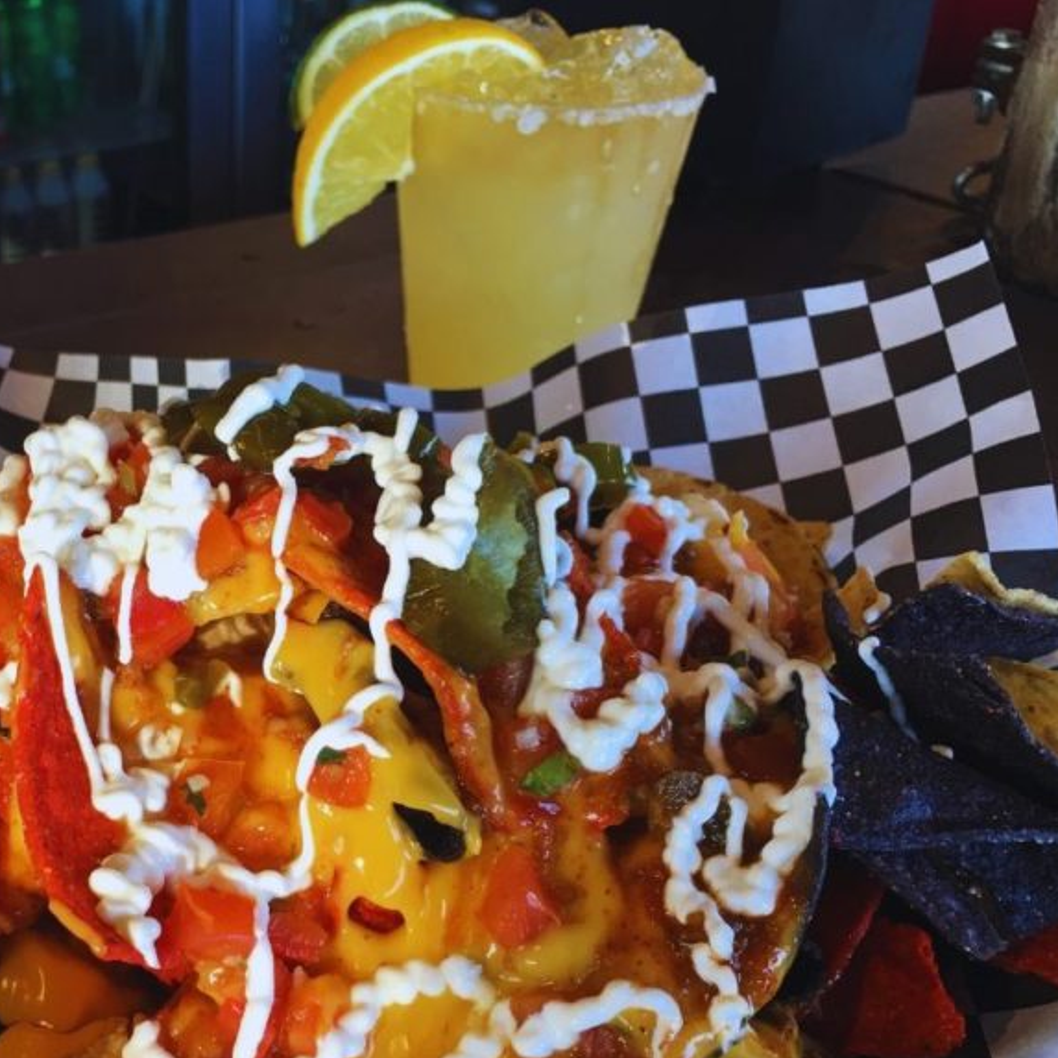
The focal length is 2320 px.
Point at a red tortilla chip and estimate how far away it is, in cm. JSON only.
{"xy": [58, 785], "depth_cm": 41.8}
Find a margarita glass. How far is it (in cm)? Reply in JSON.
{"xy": [540, 204], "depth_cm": 57.9}
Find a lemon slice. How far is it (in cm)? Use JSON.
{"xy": [384, 111], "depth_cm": 56.7}
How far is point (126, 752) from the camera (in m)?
0.43
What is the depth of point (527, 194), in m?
0.58
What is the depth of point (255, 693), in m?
0.42
